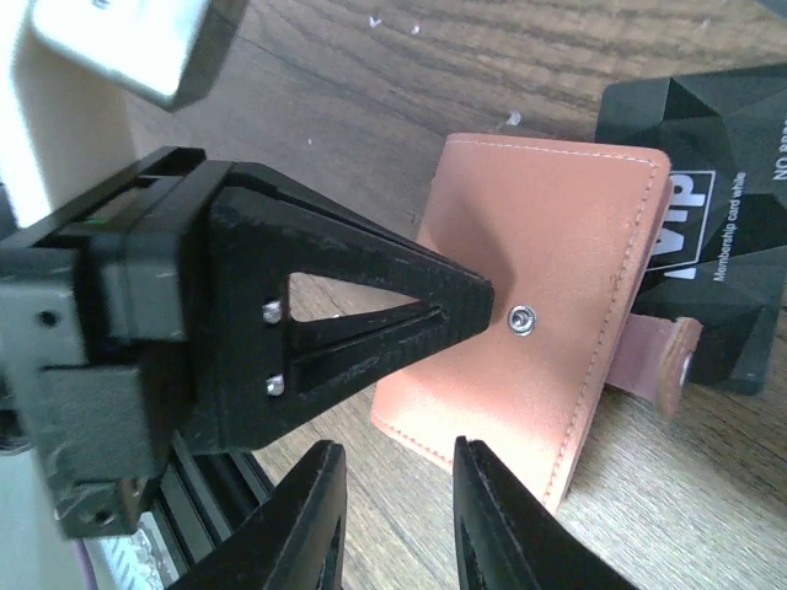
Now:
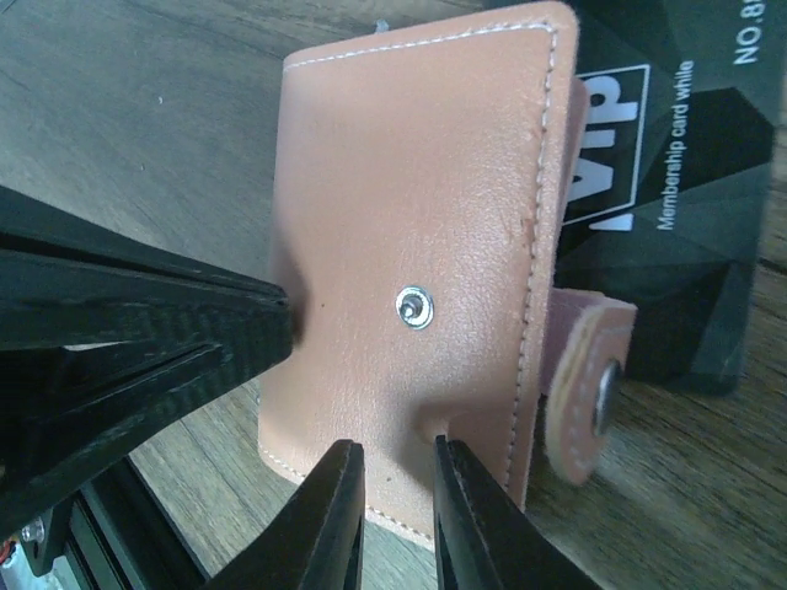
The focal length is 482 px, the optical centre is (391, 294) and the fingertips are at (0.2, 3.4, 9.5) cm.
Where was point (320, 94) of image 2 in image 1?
[472, 166]
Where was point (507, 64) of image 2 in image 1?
[618, 179]
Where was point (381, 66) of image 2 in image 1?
[523, 158]
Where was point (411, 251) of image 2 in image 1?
[526, 282]
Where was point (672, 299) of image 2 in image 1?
[719, 328]
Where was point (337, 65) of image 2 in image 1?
[488, 149]
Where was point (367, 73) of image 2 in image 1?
[511, 160]
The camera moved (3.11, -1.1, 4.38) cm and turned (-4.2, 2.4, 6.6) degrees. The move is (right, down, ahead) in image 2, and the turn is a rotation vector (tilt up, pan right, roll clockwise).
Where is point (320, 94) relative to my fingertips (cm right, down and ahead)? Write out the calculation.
In image 1: (472, 166)
Lens distortion: small
With the camera's turn undone = (472, 166) rotated by (4.2, -2.4, -6.6) degrees = (436, 121)
Shift in x = 436 - 320 = 116 px
Pixels from centre = 436 - 391 = 45 px
Depth = (focal length * move right - pixels from centre * move ahead) / shift = (482 * 3.11 - 45 * 4.38) / 116 = (1499.02 - 197.1) / 116 = 1301.92 / 116 = 11.2 cm
Right of the camera = (x - centre x) * depth / focal length = (320 - 391) * 11.2 / 482 = -1.6 cm
Down from the camera = (y - centre y) * depth / focal length = (94 - 294) * 11.2 / 482 = -4.6 cm
Offset = (right, down, depth) - fingertips = (-1.6, -4.6, 11.2) - (0.2, 3.4, 9.5) = (-1.8, -8.0, 1.7) cm
Between the fingers? no
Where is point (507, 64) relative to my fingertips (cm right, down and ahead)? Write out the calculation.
In image 1: (618, 179)
Lens distortion: small
With the camera's turn undone = (618, 179) rotated by (4.2, -2.4, -6.6) degrees = (582, 119)
Shift in x = 582 - 507 = 75 px
Pixels from centre = 582 - 391 = 191 px
Depth = (focal length * move right - pixels from centre * move ahead) / shift = (482 * 3.11 - 191 * 4.38) / 75 = (1499.02 - 836.58) / 75 = 662.44 / 75 = 8.8 cm
Right of the camera = (x - centre x) * depth / focal length = (507 - 391) * 8.8 / 482 = 2.1 cm
Down from the camera = (y - centre y) * depth / focal length = (64 - 294) * 8.8 / 482 = -4.2 cm
Offset = (right, down, depth) - fingertips = (2.1, -4.2, 8.8) - (0.2, 3.4, 9.5) = (1.9, -7.6, -0.7) cm
Between the fingers? no
